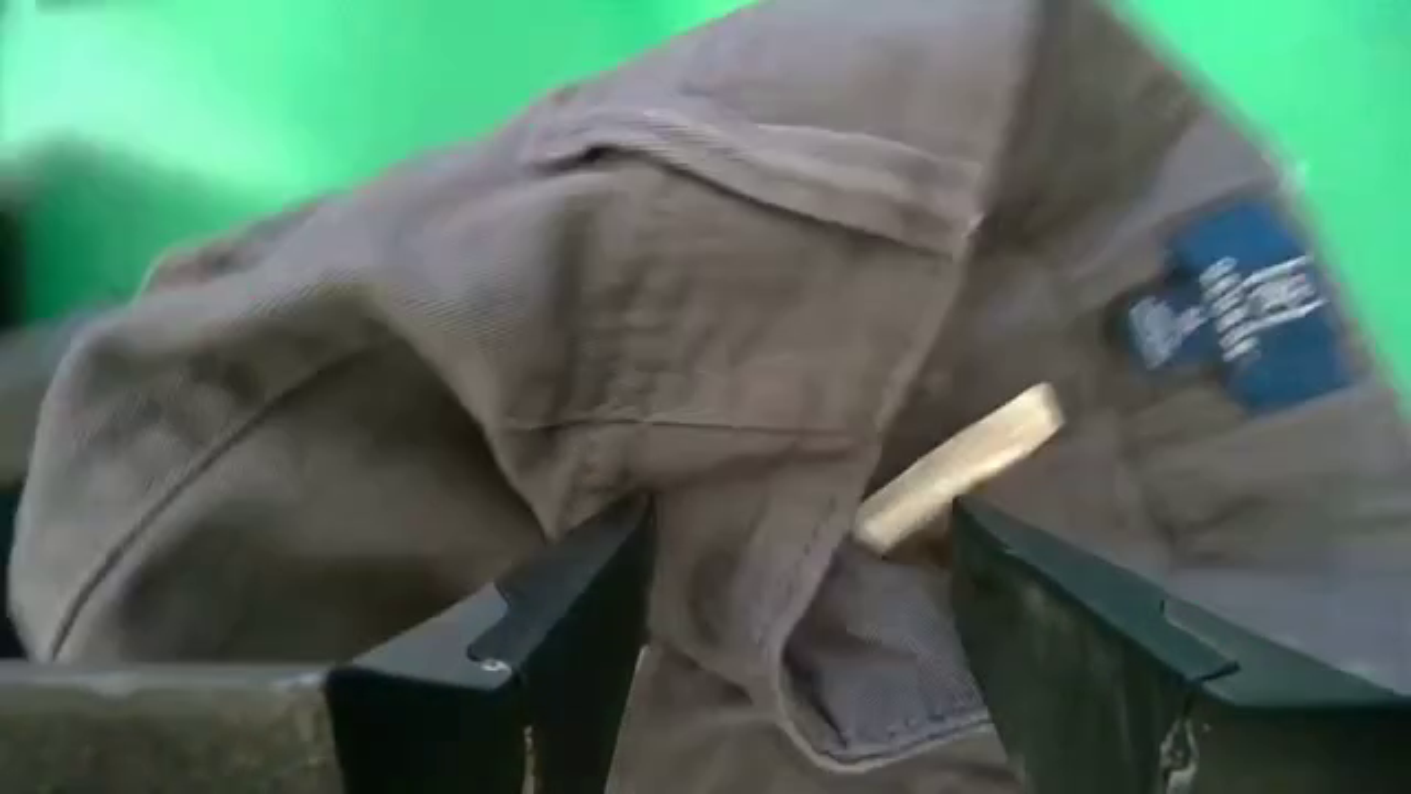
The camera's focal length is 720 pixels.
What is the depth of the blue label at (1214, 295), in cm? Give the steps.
Physical size: about 4.2 cm
Endpoints: (1181, 228), (1272, 411)
Size in pixels = sqrt((1272 - 1181)^2 + (411 - 228)^2) = 204 px
Depth = focal length * physical size / size in pixels = 720 * 4.2 / 204 = 14.8 cm
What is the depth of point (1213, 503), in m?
0.149
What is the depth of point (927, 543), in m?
0.144
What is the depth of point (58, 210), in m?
0.404
